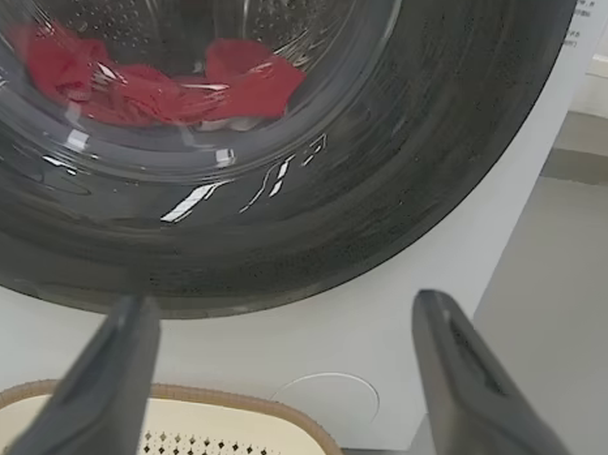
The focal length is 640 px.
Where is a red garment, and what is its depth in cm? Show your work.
Location: (124, 95)
Endpoints: (27, 70), (292, 91)
Apparent span = √((292 - 27)² + (91 - 70)²) = 266 px
Physical span ≈ 20.8 cm
Depth = focal length · physical span / apparent span = 640 · 20.8 / 266 = 50.0 cm
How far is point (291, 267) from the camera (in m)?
0.495
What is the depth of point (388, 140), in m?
0.439
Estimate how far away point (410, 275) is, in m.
0.552
